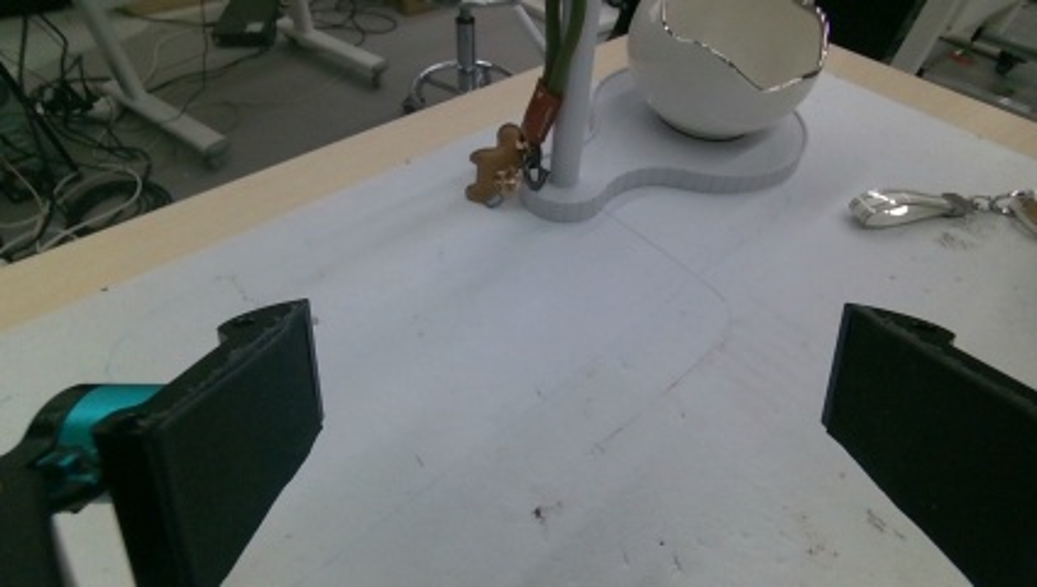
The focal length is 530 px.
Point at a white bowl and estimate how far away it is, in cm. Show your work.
Pixel: (693, 69)
Edge pixels: (632, 69), (820, 69)
Apparent span = 820 − 632 = 188 px
Real span ≈ 12.5 cm
Depth = focal length × real span ÷ apparent span = 530 × 12.5 ÷ 188 = 35.2 cm
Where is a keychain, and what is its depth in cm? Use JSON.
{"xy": [884, 209], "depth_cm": 34.1}
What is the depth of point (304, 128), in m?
1.538
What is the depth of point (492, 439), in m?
0.244
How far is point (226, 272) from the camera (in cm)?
30.4
